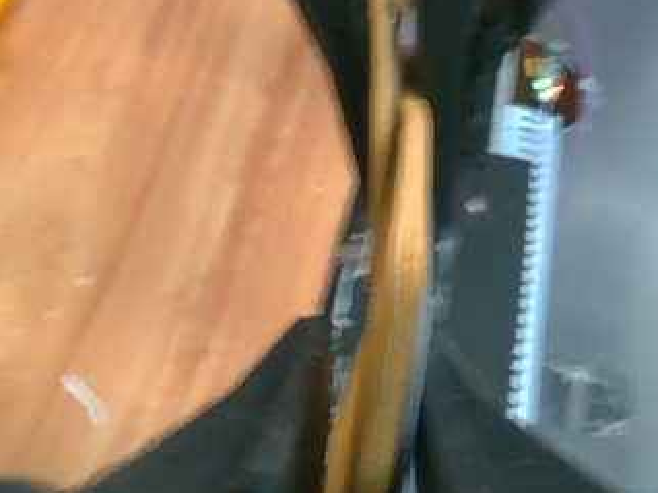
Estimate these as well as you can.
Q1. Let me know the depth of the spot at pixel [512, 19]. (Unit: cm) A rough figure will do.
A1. That's 57 centimetres.

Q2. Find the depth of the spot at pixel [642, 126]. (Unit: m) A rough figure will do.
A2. Its depth is about 0.68 metres.

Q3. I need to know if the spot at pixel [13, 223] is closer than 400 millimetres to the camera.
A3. no

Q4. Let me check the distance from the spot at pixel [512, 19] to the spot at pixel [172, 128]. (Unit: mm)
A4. They're about 234 millimetres apart.

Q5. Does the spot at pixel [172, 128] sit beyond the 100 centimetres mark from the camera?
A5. no

